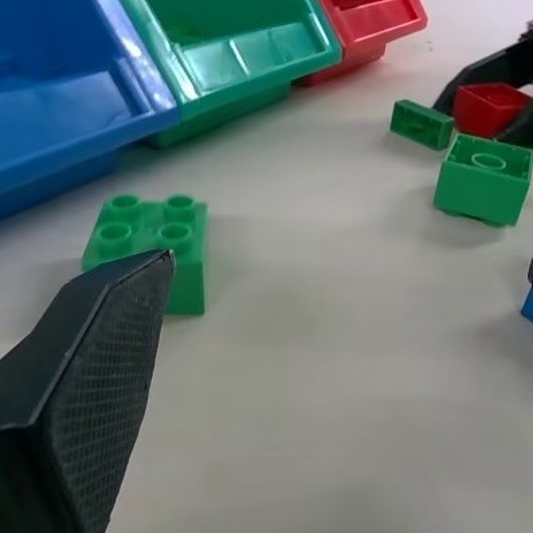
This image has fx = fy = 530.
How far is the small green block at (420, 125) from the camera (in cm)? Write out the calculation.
Physical span ≈ 1.7 cm
Edge pixels: (415, 140), (428, 108)
Span in the image = √((428 − 415)² + (140 − 108)²) = 35 px
Depth = focal length × physical span ÷ span in the image = 530 × 1.7 ÷ 35 = 25.7 cm
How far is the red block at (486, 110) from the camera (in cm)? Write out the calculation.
Physical span ≈ 3.5 cm
Edge pixels: (453, 110), (521, 110)
Span in the image = 521 − 453 = 68 px
Depth = focal length × physical span ÷ span in the image = 530 × 3.5 ÷ 68 = 27.3 cm
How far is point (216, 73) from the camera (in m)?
0.22
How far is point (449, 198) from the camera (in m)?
0.20
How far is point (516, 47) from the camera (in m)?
0.29
